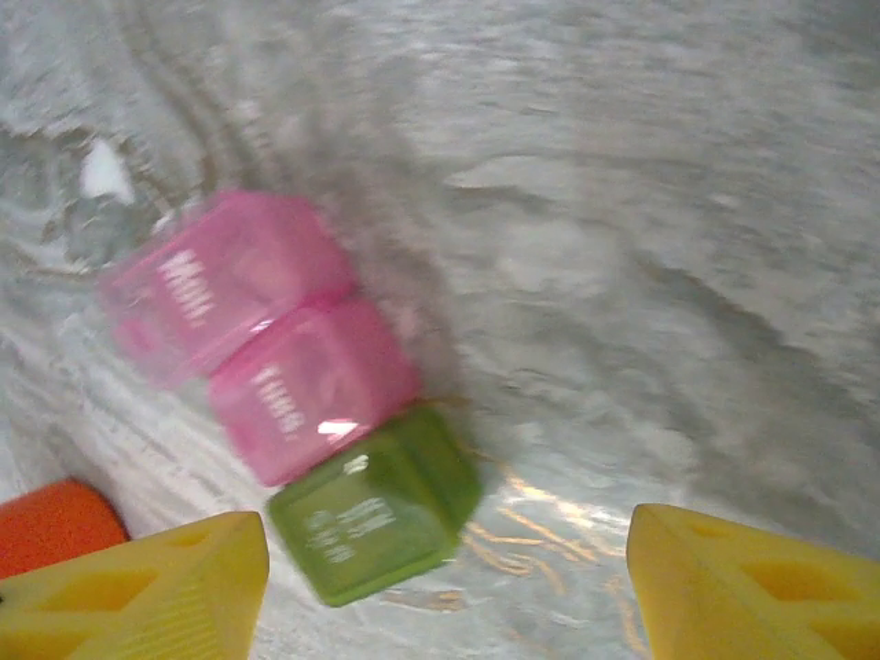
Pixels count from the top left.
In reality, the container near 310,391 is 2.8 cm wide.
Between the container near 310,391 and the orange bottle near 48,525, the more distant from the lens is the orange bottle.
A ruler laid along the container near 310,391 would read about 4.3 cm.
The camera depth at the white pill near 103,167 is 15.5 cm.
